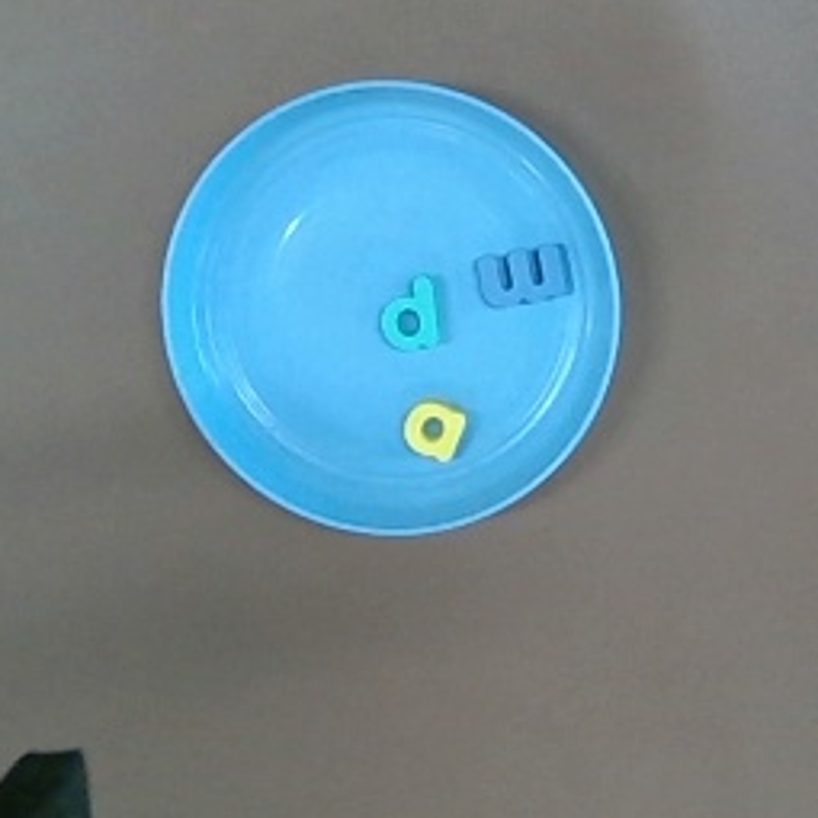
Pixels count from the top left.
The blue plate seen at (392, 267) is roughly 19.7 cm across.
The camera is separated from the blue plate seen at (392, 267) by 55.1 cm.
